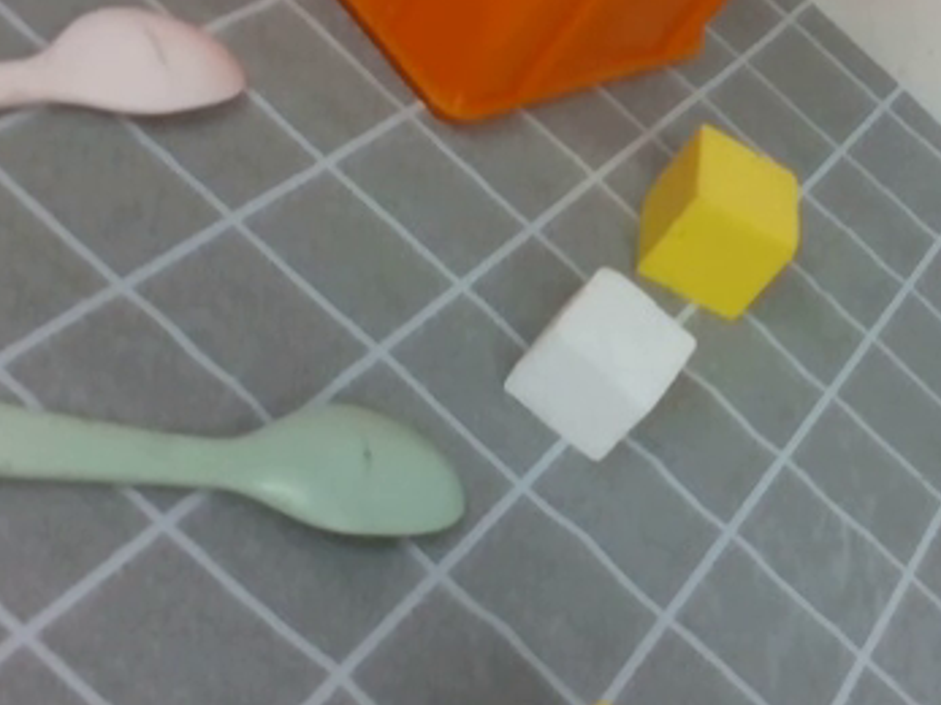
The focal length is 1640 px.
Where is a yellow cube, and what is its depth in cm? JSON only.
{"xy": [719, 234], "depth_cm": 46.8}
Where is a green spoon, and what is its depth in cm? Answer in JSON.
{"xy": [340, 467], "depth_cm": 35.9}
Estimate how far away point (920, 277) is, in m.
0.571
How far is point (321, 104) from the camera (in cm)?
45.1
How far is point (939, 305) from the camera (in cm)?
56.7
